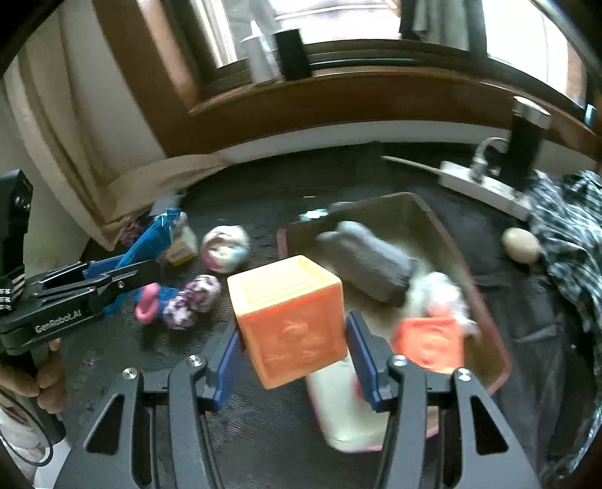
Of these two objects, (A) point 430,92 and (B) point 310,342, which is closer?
(B) point 310,342

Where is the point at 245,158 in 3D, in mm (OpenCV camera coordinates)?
(-116, -223, 480)

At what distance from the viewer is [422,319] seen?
17.2cm

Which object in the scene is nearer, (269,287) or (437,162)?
(269,287)

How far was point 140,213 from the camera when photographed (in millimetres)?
467

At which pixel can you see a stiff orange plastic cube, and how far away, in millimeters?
(289, 320), 106 millimeters

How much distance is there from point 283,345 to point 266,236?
0.824 feet

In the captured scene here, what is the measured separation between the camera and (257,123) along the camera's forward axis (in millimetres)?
413

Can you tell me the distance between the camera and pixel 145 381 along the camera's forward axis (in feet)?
0.219

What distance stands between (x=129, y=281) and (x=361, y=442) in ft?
0.796

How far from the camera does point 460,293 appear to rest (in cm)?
19.0

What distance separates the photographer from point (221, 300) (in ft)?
0.976

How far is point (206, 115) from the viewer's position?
388 millimetres

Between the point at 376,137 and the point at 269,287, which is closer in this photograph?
the point at 269,287

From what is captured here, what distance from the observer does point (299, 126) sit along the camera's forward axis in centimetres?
42.0

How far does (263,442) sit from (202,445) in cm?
20.4

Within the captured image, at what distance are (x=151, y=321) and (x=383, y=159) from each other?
18.17 inches

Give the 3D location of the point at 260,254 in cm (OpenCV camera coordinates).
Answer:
(-5.1, -0.4, 32.7)
